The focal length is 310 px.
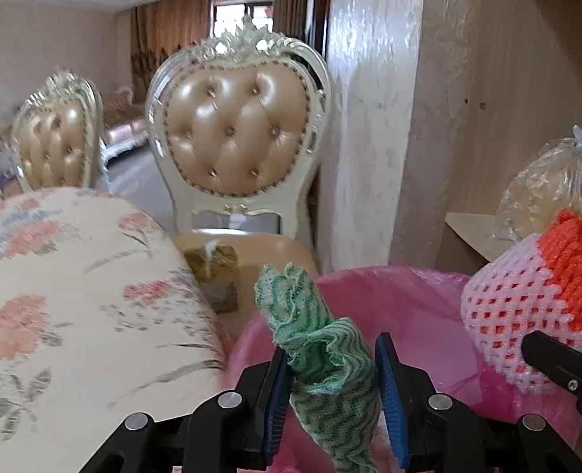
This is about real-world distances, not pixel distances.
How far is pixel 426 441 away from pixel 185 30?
578.4 cm

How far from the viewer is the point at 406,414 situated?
66 millimetres

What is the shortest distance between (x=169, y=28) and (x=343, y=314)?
578.8cm

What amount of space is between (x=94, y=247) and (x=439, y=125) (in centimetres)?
43.8

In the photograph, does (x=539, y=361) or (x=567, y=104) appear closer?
(x=539, y=361)

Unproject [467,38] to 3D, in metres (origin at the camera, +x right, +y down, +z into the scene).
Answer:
(0.179, -0.224, 0.250)

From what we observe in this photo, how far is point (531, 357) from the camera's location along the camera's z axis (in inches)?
4.33

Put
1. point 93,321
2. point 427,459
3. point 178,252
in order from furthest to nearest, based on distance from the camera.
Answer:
point 178,252 > point 93,321 > point 427,459

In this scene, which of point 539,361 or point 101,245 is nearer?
point 539,361

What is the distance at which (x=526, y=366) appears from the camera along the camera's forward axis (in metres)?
0.115

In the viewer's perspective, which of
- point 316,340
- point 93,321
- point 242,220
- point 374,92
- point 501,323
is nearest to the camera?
point 316,340

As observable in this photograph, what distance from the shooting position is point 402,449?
0.058m

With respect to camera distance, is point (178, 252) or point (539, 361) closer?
point (539, 361)

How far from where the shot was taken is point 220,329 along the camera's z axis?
24.7cm

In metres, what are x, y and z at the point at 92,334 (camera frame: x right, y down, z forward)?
(-0.173, 0.077, 0.217)

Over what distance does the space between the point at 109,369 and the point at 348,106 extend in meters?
0.702

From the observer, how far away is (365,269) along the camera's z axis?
0.882 feet

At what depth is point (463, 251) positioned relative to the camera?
334 millimetres

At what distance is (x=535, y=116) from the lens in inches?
10.56

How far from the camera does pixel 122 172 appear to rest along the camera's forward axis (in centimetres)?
345.3

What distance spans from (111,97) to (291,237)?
4900mm

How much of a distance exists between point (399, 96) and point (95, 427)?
0.447m

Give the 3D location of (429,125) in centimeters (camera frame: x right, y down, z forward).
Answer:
(15.1, -13.0, 31.4)
